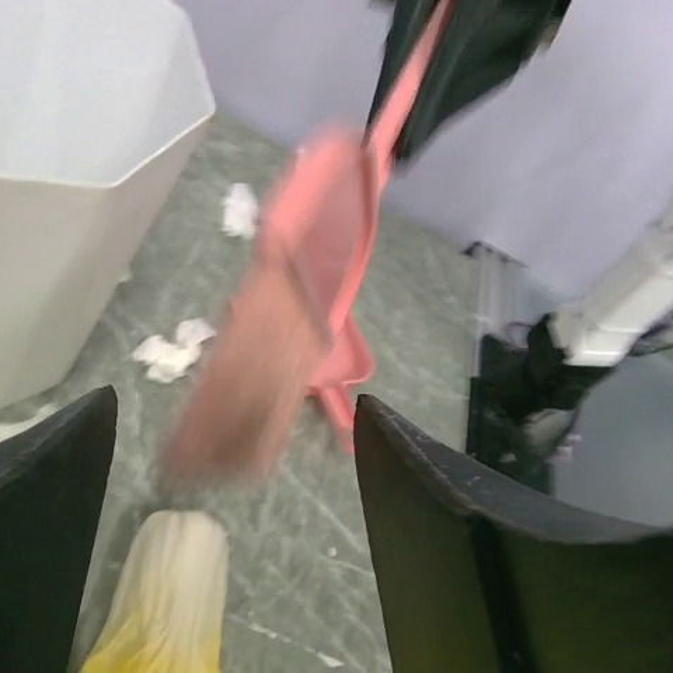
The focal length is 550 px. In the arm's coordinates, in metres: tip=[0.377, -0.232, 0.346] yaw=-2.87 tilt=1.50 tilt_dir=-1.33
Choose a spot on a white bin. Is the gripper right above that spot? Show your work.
White bin: pixel (2, 146)
Spot straight below the gripper: (235, 405)
Offset right in the picture ≈ -0.137 m
Offset up in the picture ≈ 0.297 m
Picture right, in the arm's axes = (cos(yaw), sin(yaw)) = (cos(-2.87), sin(-2.87)) = (-0.963, -0.268)
Picture up, in the arm's axes = (-sin(yaw), cos(yaw)) = (0.268, -0.963)
Move = offset right * picture right + offset up * picture up = -0.137 * (-0.963, -0.268) + 0.297 * (0.268, -0.963) = (0.212, -0.249) m
Goal = tip + move = (0.377, -0.232) + (0.212, -0.249) = (0.589, -0.481) m
Distance to move = sqrt(0.212^2 + (-0.249)^2) = 0.327 m
Lined up (within 0.02 m)? 0.327 >= 0.02, so no
